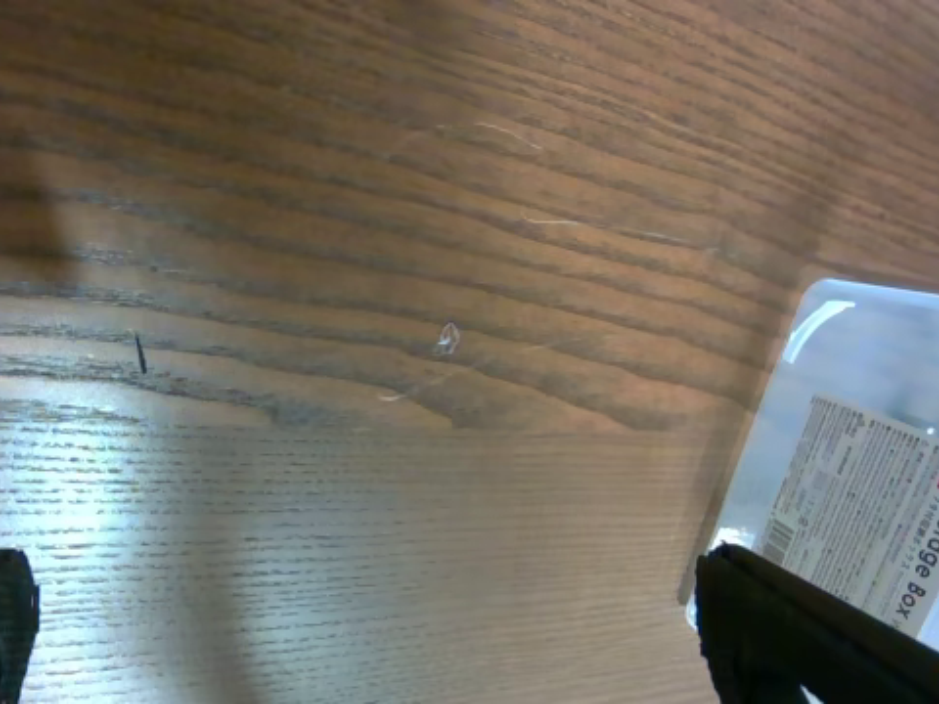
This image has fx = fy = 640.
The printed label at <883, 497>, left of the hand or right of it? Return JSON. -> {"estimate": "right"}
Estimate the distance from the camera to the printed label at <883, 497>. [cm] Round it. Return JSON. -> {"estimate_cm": 21}
